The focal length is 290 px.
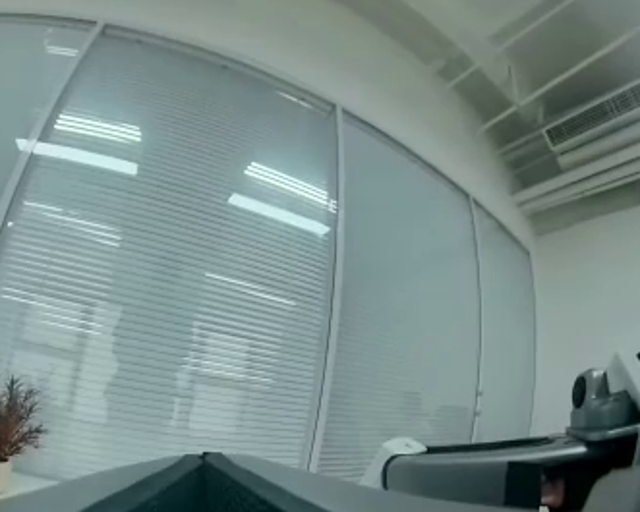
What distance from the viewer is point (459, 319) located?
1.542 meters

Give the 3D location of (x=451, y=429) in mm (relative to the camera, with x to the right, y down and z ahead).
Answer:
(699, 800, 1331)

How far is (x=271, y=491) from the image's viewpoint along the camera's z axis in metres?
0.067

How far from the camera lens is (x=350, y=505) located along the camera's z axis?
0.214ft

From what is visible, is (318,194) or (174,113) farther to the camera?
(318,194)

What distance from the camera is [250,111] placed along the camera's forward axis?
1133 mm

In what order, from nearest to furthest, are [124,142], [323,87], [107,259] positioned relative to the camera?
1. [107,259]
2. [124,142]
3. [323,87]

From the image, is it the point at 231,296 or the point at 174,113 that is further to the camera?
the point at 174,113

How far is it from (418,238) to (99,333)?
1.407 meters

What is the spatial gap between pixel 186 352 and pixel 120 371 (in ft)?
0.633

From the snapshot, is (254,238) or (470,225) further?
(470,225)

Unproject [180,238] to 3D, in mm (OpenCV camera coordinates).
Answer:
(-404, -62, 803)

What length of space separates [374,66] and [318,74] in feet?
1.995

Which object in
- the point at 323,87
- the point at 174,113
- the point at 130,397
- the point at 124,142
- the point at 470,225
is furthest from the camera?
the point at 470,225

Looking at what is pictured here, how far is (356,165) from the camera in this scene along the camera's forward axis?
1386mm

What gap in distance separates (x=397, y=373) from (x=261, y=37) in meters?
1.691

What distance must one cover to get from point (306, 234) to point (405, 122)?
1.164 m

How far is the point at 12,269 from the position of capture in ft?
1.579

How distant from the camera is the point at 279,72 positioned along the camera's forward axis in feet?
4.220

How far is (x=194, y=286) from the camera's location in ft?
2.576

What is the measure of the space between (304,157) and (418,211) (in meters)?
0.678

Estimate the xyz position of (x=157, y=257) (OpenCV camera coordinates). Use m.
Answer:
(-0.452, -0.006, 0.743)

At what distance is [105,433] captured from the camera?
0.514 metres
